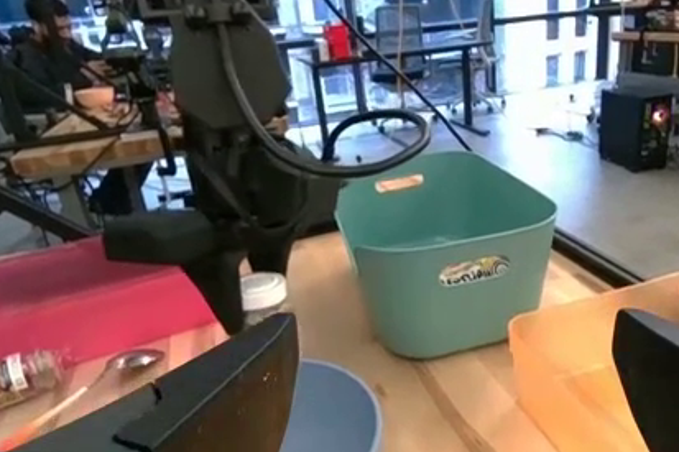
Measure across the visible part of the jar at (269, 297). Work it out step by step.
True size ≈ 3.4 cm
Edge pixels: (241, 301), (287, 295)
Size in pixels = √((287 - 241)² + (301 - 295)²) = 46 px
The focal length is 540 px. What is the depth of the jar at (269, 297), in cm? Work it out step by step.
Distance = focal length × true size / size in pixels = 540 × 3.4 / 46 = 39.9 cm
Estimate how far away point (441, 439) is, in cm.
39.6
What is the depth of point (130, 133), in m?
1.640
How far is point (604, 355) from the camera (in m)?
0.439
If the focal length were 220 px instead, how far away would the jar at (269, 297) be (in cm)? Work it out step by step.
Distance = focal length × true size / size in pixels = 220 × 3.4 / 46 = 16.3 cm
